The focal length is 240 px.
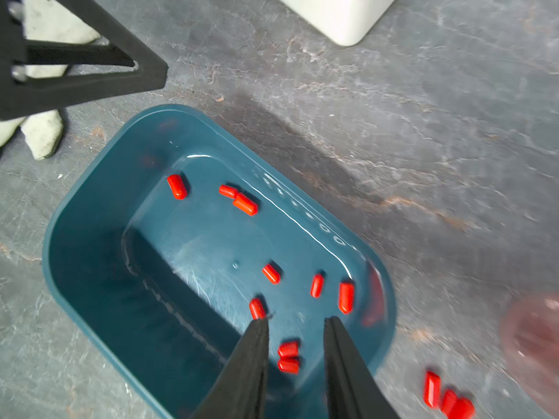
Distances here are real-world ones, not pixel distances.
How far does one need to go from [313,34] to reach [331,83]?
5.9 centimetres

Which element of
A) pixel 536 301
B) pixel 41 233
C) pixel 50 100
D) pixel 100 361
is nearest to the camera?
pixel 50 100

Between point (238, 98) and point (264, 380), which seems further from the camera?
point (238, 98)

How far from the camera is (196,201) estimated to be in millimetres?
241

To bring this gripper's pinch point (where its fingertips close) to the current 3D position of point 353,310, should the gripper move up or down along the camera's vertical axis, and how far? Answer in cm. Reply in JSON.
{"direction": "down", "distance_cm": 3.4}

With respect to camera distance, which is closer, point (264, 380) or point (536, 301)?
point (264, 380)

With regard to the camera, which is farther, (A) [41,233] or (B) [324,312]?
(A) [41,233]

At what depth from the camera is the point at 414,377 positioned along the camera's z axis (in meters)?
0.199

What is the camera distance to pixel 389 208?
8.55 inches

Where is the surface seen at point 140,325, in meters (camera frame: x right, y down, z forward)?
(-0.120, 0.094, 0.216)

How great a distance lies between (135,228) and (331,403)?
0.234m

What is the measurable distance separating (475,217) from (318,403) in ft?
0.667

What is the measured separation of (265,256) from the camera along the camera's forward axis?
0.225 m

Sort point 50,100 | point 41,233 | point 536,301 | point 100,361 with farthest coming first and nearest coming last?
point 41,233 → point 100,361 → point 536,301 → point 50,100

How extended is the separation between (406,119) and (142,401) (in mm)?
355

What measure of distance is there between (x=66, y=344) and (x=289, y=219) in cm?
24.5

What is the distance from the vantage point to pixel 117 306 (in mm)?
214

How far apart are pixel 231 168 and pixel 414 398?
0.831 feet

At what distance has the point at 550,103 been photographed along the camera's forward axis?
0.205m

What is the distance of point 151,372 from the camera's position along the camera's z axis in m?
0.185

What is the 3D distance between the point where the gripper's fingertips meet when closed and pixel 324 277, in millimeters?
124

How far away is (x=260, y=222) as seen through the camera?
0.751 feet

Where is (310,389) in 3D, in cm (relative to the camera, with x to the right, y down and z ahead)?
(2.7, 14.2, 20.1)

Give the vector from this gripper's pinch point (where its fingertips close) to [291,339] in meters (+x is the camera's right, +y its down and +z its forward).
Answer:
(0.004, 0.061, 0.117)

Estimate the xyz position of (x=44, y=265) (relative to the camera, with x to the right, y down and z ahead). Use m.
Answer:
(-0.172, 0.038, 0.186)

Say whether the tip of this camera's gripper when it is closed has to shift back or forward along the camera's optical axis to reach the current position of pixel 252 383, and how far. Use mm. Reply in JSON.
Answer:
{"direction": "back", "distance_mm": 24}

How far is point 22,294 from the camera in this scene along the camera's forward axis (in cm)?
25.9
